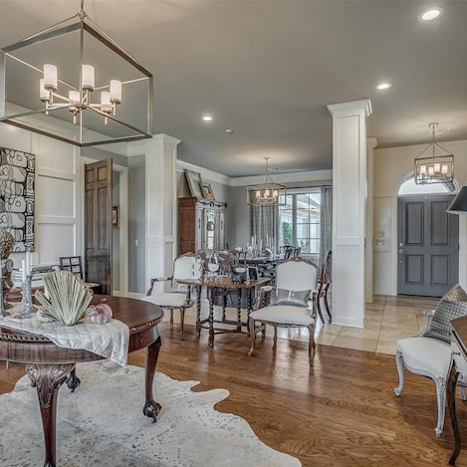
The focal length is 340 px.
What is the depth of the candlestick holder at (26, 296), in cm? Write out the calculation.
Edge pixels: (29, 275), (22, 318)
Real span ≈ 25.4 cm
Span in pixels = √((29 - 22)² + (318 - 275)²) = 44 px
Depth = focal length × real span / span in pixels = 340 × 25.4 / 44 = 196.3 cm
